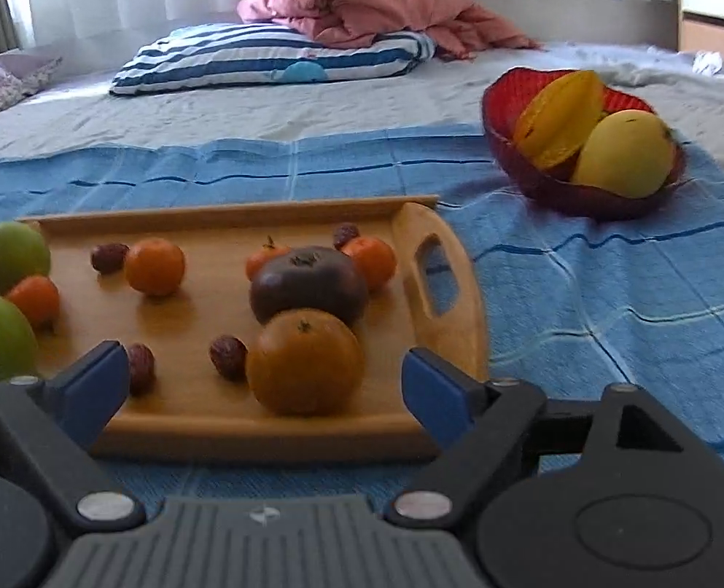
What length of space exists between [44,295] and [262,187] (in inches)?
10.27

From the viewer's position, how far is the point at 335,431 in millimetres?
227

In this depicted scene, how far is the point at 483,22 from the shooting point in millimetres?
1340

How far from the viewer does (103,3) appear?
140.1cm

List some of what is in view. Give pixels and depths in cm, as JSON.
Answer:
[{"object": "wooden tray", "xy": [455, 338], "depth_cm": 27.9}, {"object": "blue cloth", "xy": [674, 309], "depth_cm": 32.1}, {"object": "starfruit", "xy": [558, 119], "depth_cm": 47.8}, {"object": "red bowl", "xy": [513, 162], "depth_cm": 46.5}, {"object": "pink blanket", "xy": [383, 6], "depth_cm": 101.9}, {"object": "large orange tomato", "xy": [304, 361], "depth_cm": 23.7}]

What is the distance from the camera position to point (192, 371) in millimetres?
287

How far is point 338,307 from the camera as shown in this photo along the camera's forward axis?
281mm

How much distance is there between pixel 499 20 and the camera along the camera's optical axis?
4.373ft

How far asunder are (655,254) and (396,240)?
0.208 m

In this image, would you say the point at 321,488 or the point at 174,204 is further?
the point at 174,204

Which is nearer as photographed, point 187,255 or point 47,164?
point 187,255

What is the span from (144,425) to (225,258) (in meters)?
0.190

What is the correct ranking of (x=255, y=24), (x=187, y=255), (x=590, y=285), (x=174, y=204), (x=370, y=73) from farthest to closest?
1. (x=255, y=24)
2. (x=370, y=73)
3. (x=174, y=204)
4. (x=187, y=255)
5. (x=590, y=285)

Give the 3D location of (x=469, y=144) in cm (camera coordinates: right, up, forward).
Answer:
(12.4, 16.2, 58.4)

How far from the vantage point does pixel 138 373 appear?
10.28 inches

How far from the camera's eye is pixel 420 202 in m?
0.436

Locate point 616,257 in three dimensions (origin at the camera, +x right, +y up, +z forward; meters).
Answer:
(0.186, 0.021, 0.366)

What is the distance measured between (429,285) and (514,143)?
0.229 m
